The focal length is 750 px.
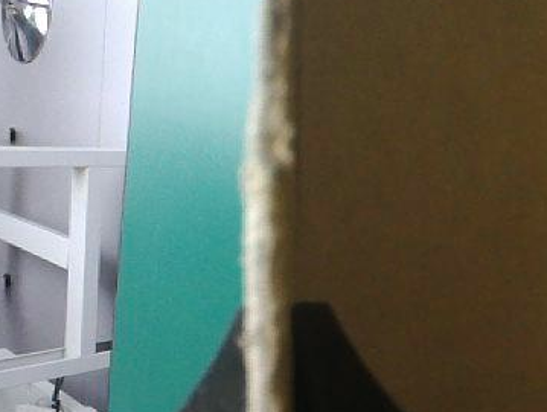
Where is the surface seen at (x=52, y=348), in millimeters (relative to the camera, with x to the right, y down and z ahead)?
(-721, 464, 2509)

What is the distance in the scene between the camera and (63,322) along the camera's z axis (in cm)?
245.6

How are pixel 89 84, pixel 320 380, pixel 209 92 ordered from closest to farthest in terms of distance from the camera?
pixel 320 380, pixel 209 92, pixel 89 84

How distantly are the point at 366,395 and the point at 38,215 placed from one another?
2.611 m

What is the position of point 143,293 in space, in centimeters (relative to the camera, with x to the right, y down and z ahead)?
(-9.1, 6.2, 53.8)

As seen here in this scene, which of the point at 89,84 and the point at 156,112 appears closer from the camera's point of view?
the point at 156,112

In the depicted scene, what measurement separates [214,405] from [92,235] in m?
2.170

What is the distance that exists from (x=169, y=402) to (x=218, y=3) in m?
0.262

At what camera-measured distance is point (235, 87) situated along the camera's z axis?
0.443 metres

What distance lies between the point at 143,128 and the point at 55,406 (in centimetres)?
188.8

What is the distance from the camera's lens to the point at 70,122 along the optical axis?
243.0 centimetres

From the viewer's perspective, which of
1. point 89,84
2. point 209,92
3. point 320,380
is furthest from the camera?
point 89,84

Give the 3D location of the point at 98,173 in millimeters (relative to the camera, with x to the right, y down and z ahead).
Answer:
(-500, -94, 2153)

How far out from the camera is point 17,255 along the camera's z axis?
2726 mm

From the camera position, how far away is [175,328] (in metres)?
0.502

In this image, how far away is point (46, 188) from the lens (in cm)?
252.4

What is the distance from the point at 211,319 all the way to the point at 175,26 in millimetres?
193

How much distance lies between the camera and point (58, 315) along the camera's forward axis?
2488 millimetres

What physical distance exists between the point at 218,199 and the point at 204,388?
14.45 inches

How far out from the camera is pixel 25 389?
2.364 meters

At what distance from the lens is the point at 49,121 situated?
100.31 inches
